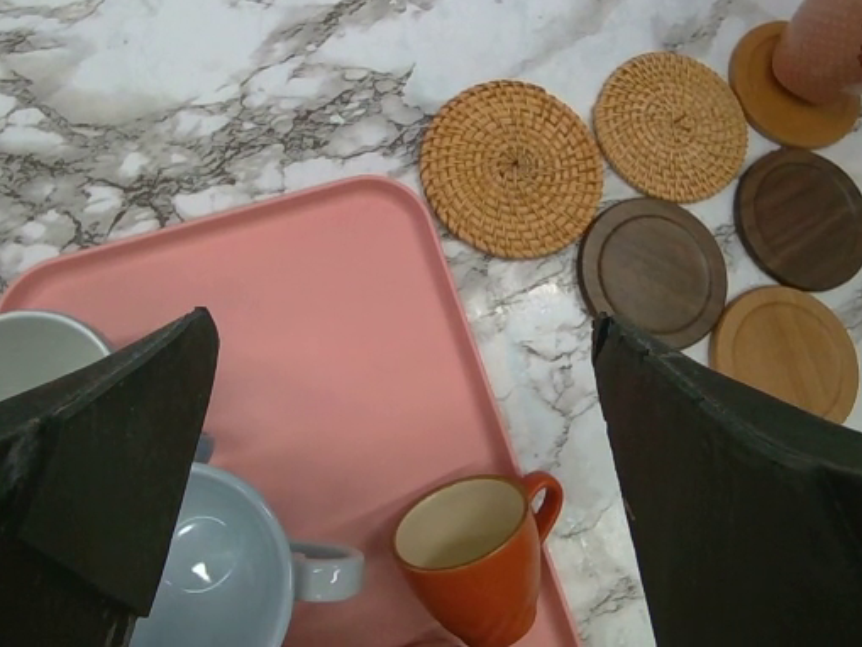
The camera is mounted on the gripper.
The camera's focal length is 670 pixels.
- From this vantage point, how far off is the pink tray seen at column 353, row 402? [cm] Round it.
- 34 centimetres.
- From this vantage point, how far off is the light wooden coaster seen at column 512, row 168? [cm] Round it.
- 38 centimetres.
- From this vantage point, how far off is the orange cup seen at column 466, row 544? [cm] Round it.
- 29 centimetres.
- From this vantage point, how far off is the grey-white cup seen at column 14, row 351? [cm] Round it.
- 26 centimetres.
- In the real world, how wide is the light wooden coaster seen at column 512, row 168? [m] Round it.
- 0.11 metres.
